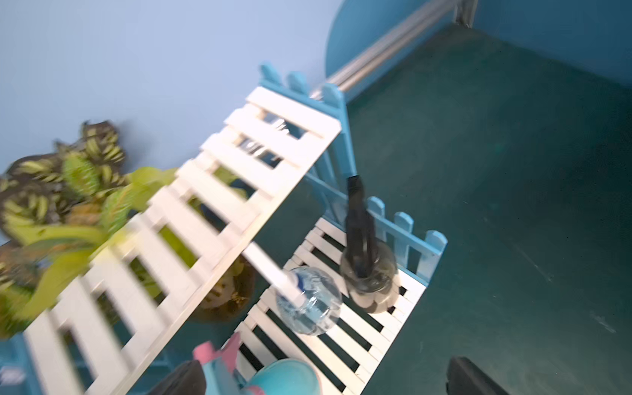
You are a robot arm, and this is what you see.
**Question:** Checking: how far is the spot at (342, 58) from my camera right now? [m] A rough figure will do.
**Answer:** 0.55 metres

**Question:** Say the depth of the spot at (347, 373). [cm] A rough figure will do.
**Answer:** 34 centimetres

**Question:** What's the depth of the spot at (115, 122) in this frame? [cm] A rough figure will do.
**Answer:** 40 centimetres

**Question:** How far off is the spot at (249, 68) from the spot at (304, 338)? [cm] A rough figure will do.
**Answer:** 44 centimetres

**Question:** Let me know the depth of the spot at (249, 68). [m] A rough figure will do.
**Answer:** 0.47 metres

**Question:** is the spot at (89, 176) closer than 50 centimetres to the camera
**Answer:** Yep

